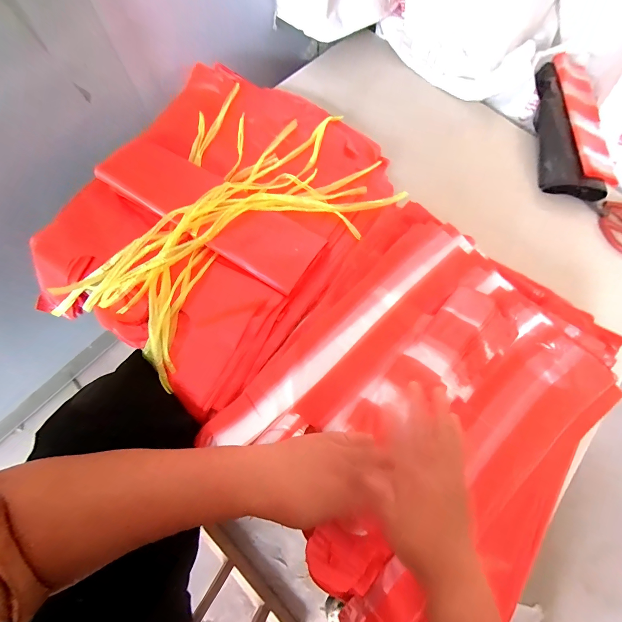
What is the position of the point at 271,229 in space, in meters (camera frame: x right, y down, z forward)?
(-0.061, -0.125, 0.451)

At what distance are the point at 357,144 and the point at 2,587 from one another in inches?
25.49

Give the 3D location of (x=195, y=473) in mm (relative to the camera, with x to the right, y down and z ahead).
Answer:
(-110, 154, 278)

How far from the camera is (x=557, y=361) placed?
1.284 ft

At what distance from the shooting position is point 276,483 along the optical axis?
29.4 centimetres

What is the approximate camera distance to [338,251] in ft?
1.542

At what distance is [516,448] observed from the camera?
1.223 feet

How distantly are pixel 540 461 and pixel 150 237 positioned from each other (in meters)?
0.601

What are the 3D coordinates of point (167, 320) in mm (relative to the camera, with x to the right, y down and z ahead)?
(-197, 13, 404)

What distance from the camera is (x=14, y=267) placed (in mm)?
596

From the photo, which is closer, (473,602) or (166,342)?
(473,602)

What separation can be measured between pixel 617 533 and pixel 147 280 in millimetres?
1363

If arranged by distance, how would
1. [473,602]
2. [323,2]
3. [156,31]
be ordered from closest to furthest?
[473,602] < [156,31] < [323,2]

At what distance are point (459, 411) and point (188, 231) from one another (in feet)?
1.479

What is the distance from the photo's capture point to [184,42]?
510 mm

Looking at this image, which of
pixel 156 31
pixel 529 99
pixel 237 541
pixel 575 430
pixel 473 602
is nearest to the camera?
pixel 473 602

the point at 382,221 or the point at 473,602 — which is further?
the point at 382,221

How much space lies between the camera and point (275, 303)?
43.0 cm

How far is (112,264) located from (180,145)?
0.267 m

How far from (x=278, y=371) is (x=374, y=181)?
1.174 feet

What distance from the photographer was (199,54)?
54.3cm

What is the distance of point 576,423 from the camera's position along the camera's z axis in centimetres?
37.9

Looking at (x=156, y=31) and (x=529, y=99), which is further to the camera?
(x=529, y=99)
